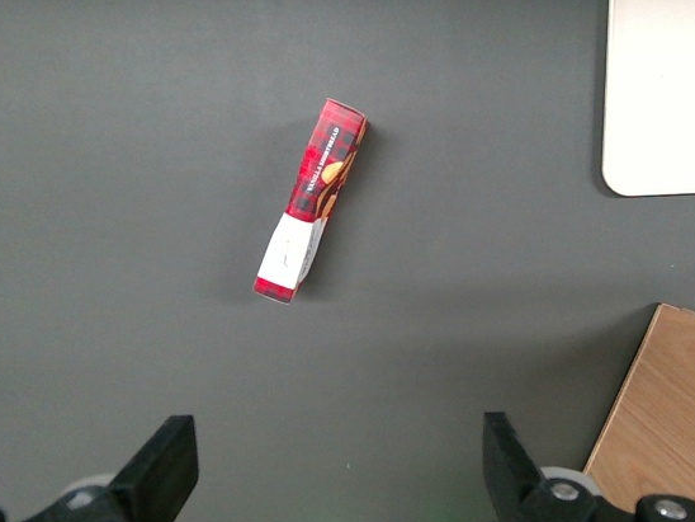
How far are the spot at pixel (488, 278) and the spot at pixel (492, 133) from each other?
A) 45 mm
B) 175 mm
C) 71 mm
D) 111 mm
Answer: B
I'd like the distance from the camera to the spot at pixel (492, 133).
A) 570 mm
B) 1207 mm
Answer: A
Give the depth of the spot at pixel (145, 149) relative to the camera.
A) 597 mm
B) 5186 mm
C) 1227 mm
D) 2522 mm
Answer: A
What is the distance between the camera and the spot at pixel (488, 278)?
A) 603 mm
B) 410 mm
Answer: A
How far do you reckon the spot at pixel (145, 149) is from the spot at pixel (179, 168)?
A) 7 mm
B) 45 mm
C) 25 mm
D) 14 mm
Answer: B
